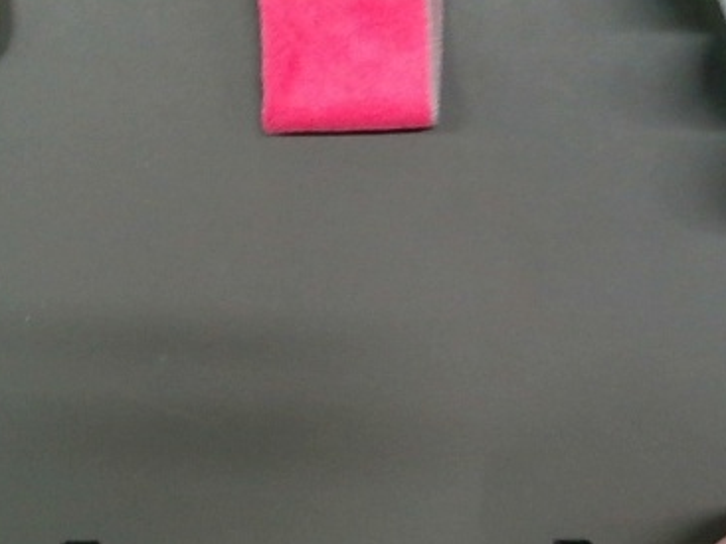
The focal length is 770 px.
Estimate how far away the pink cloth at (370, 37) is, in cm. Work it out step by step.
Actual size ≈ 12.1 cm
Opposite edges: (261, 40), (441, 36)
Size in the image = √((441 - 261)² + (40 - 36)²) = 180 px
Depth = focal length × actual size / size in the image = 770 × 12.1 / 180 = 51.8 cm
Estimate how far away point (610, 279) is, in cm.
54.9
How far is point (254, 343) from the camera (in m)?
0.584
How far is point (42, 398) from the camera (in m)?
0.611
